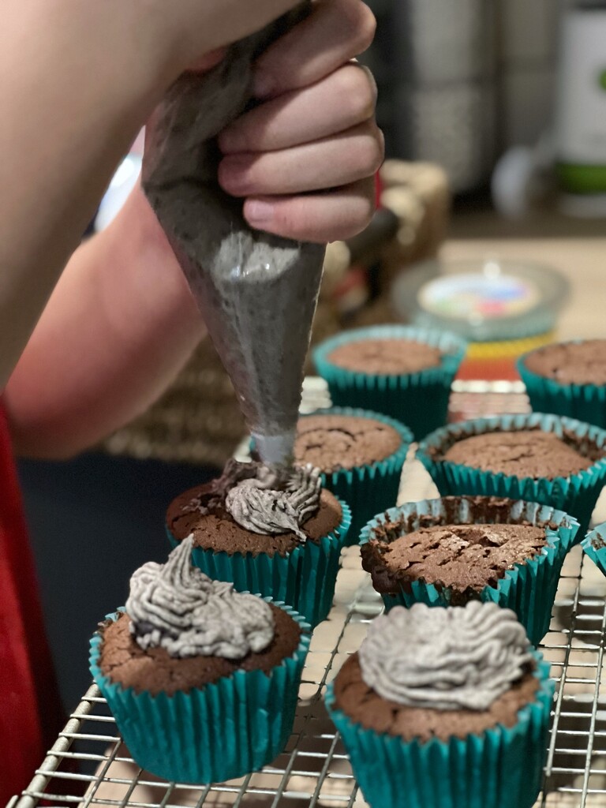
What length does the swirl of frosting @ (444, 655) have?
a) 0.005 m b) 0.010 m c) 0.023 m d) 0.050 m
d

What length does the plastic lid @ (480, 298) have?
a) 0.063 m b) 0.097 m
b

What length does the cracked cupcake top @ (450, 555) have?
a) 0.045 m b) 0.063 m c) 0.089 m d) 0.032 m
b

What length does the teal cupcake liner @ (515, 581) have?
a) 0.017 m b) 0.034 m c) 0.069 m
c

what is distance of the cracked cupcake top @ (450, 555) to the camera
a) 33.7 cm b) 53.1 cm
b

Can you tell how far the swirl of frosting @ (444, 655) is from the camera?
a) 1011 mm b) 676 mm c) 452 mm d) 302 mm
c

